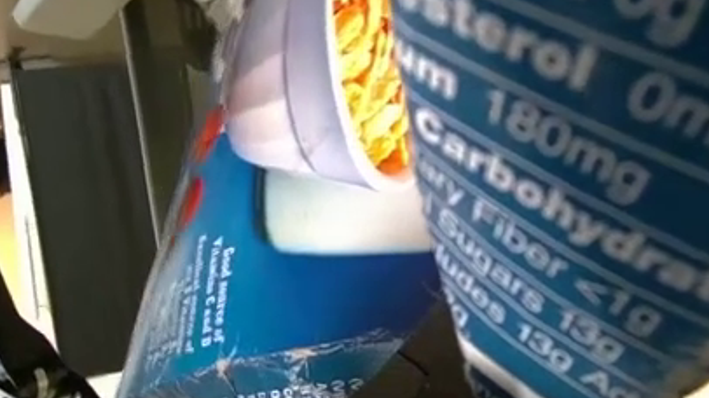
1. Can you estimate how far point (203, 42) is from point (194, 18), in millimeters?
Around 40 mm
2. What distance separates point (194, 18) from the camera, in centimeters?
Around 97.5 cm
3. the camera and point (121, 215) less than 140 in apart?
Yes
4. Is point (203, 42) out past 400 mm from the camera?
Yes
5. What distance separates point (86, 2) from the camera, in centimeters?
Around 76.2 cm
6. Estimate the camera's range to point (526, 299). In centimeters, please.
Around 6.0 cm
